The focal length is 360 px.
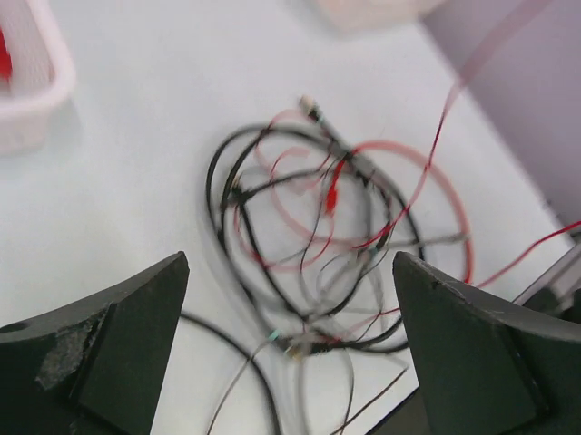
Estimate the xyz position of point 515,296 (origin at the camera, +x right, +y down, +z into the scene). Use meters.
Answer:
(0.329, 0.114, 0.522)

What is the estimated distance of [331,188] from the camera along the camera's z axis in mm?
450

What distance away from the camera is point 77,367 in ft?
0.243

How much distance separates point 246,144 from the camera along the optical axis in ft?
1.450

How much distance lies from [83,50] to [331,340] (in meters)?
0.432

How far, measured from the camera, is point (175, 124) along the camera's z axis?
0.414 meters

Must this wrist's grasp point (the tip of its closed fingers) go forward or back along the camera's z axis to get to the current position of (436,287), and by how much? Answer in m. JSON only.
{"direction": "back", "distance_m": 0.043}

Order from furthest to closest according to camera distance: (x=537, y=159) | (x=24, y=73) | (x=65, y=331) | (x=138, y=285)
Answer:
(x=537, y=159), (x=24, y=73), (x=138, y=285), (x=65, y=331)

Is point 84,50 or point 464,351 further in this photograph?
point 84,50

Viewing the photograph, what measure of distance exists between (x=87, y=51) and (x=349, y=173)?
0.350 m

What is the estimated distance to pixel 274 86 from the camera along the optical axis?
501 millimetres

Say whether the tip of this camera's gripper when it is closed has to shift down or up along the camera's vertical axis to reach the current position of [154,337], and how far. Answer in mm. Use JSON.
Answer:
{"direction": "down", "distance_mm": 20}

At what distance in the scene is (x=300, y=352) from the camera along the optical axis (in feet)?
1.173

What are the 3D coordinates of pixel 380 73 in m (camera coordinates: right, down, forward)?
(0.152, -0.255, 0.615)

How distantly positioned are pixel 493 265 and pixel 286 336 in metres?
0.356

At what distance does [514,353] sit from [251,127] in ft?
1.377

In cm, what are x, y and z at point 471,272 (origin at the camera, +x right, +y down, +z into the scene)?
(25.5, 7.5, 50.6)

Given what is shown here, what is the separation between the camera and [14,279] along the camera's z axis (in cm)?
29.4

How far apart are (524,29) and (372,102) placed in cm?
32.3

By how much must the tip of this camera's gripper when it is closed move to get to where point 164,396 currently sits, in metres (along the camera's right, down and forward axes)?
(-0.109, 0.134, 0.152)

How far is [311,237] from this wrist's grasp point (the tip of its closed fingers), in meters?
0.275

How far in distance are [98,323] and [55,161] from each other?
1.090ft

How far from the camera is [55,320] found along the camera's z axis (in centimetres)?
8.1

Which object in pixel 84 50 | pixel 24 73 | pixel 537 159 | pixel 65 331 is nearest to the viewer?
pixel 65 331

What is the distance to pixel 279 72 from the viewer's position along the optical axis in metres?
0.517

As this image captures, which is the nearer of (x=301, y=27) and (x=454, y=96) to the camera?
(x=301, y=27)

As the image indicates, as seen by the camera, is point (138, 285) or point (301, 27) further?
point (301, 27)
